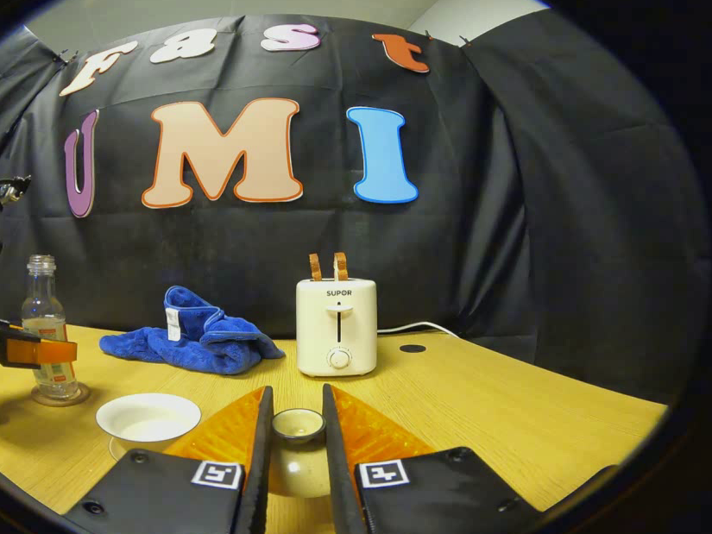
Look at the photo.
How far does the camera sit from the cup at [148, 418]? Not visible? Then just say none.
about 0.141 metres
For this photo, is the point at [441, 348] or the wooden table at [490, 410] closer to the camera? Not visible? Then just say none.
the wooden table at [490, 410]
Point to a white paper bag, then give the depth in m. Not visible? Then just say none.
none
